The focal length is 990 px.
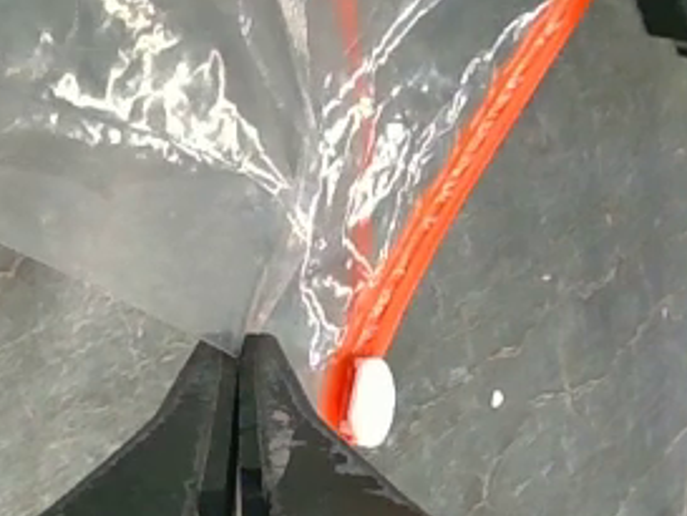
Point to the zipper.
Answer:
(514, 106)

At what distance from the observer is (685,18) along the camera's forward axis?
243 mm

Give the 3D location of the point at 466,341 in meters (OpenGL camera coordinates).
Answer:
(0.041, -0.028, -0.342)

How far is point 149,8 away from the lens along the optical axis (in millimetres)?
221

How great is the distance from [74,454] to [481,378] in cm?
17.4

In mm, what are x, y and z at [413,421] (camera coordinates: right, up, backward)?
(22, -52, -319)

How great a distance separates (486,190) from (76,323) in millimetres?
177

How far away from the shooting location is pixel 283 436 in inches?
4.05

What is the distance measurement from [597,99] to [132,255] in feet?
0.828

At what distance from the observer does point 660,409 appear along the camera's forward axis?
483 mm

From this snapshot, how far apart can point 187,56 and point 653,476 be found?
34.5cm

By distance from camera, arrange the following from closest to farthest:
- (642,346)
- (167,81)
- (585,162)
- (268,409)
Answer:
(268,409)
(167,81)
(585,162)
(642,346)

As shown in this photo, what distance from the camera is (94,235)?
0.710 ft

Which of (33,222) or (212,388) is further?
(33,222)

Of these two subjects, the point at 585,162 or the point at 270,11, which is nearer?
the point at 270,11

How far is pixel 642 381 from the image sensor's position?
0.465 m

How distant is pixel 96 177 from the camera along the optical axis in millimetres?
216

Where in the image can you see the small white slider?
[368, 398]

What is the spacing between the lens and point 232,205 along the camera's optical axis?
0.791 ft
